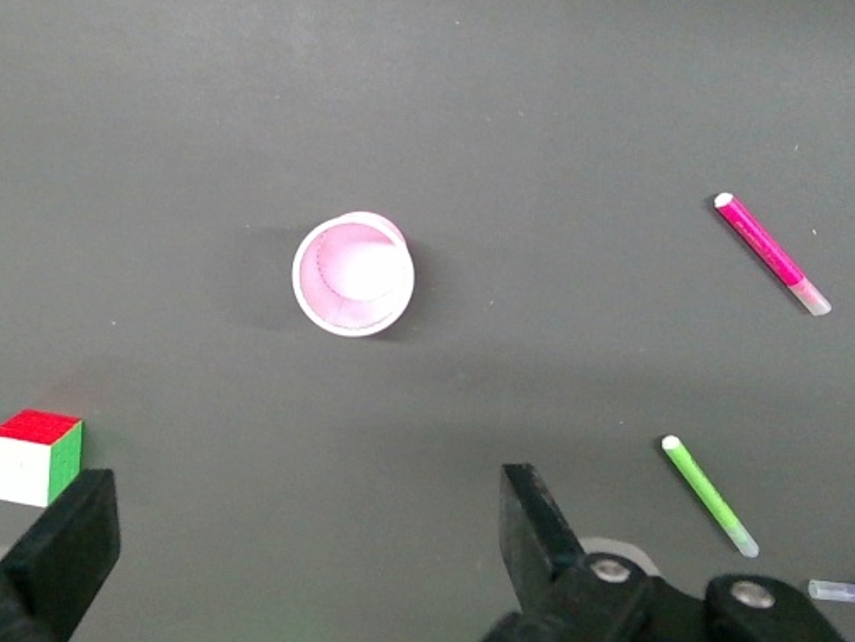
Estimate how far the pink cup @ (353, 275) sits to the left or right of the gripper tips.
Roughly 1.0 cm to the right for the pink cup @ (353, 275).
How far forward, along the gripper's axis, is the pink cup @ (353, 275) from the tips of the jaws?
I'd say 40.9 cm.
